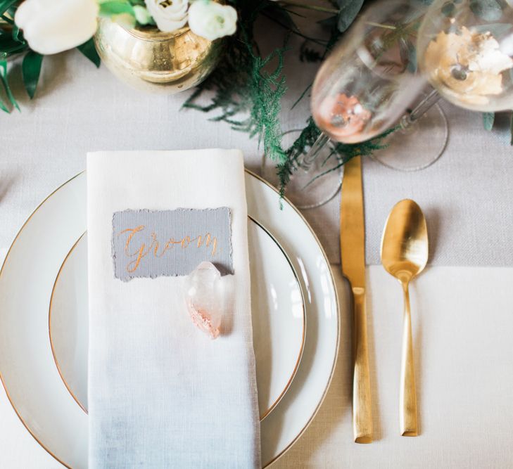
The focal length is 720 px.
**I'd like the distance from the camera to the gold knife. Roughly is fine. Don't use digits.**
Sixty-two centimetres

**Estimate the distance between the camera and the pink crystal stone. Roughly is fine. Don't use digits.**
Fifty-seven centimetres

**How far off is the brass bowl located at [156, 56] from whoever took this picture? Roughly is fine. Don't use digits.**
Fifty-six centimetres

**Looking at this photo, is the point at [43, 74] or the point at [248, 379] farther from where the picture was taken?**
The point at [43, 74]

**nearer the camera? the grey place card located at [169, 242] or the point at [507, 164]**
The grey place card located at [169, 242]

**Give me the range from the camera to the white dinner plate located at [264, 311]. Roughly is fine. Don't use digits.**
Sixty centimetres

